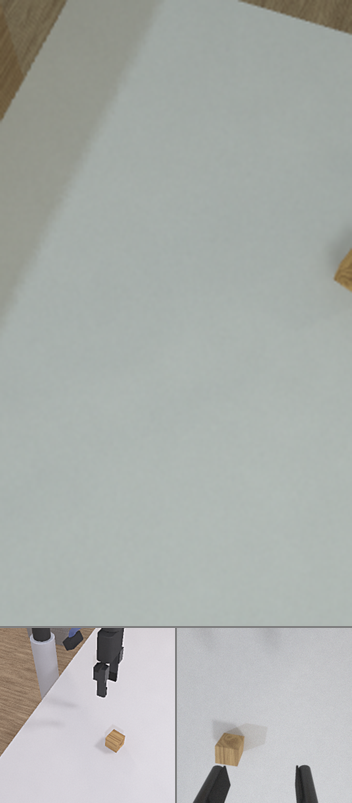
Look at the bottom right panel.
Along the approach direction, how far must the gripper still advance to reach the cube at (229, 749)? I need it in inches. approx. 3.3 inches
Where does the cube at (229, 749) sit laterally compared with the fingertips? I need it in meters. left: 0.061 meters
